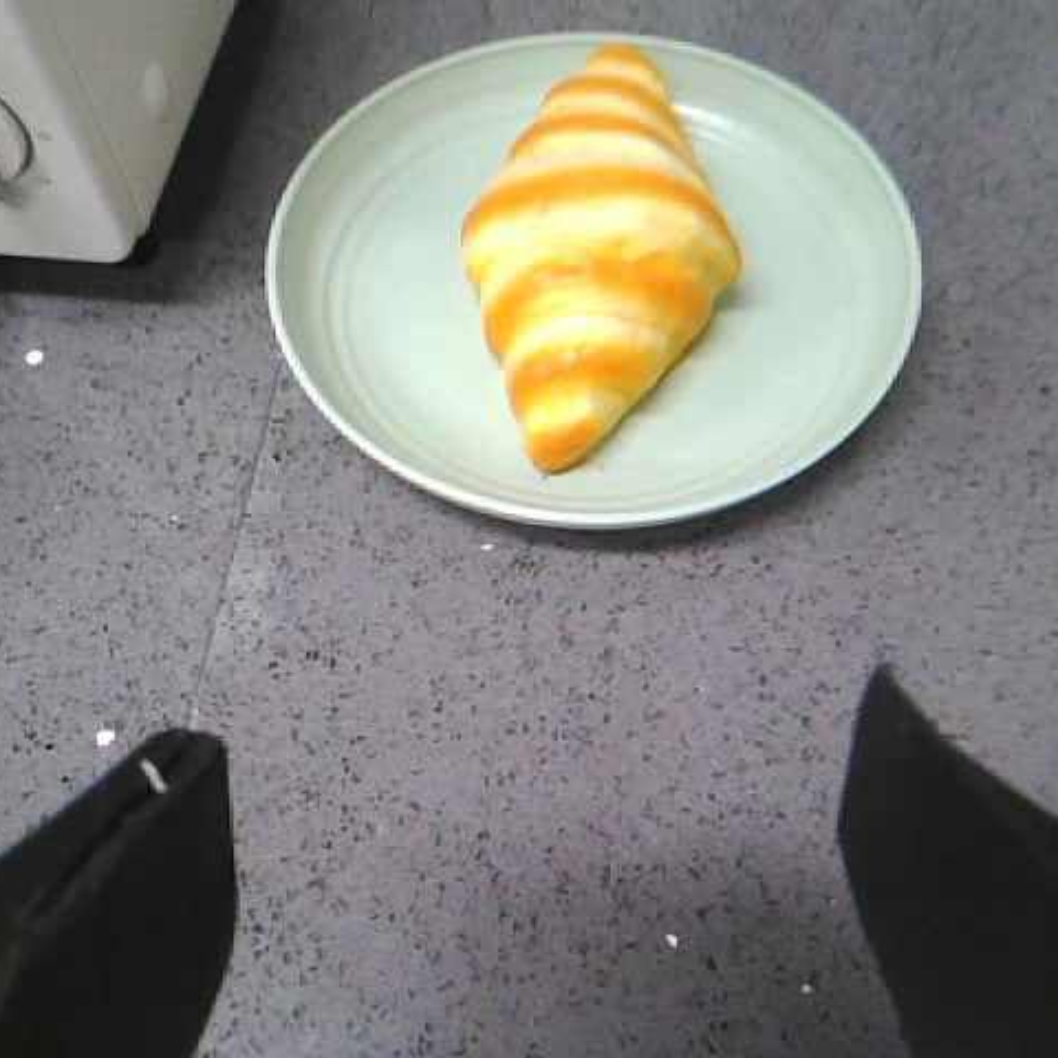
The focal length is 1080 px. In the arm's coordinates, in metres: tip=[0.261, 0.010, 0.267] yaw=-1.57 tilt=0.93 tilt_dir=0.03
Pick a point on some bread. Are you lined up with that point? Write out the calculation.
Bread: pixel (598, 241)
Going straight down, the gripper lands at: (562, 1016)
Error right in the image: about 0.018 m
Error up in the image: about 0.190 m
Image right, in the arm's axes = (cos(yaw), sin(yaw)) = (cos(-1.57), sin(-1.57)) = (0.001, -1.000)
Image up, in the arm's axes = (-sin(yaw), cos(yaw)) = (1.000, 0.001)
Move = error right * image right + error up * image up = 0.018 * (0.001, -1.000) + 0.190 * (1.000, 0.001) = (0.190, -0.018) m
Goal = tip + move = (0.261, 0.010) + (0.190, -0.018) = (0.451, -0.008) m
Length of the move = sqrt(0.190^2 + (-0.018)^2) = 0.191 m
Lined up (within 0.02 m)? 0.191 >= 0.02, so no
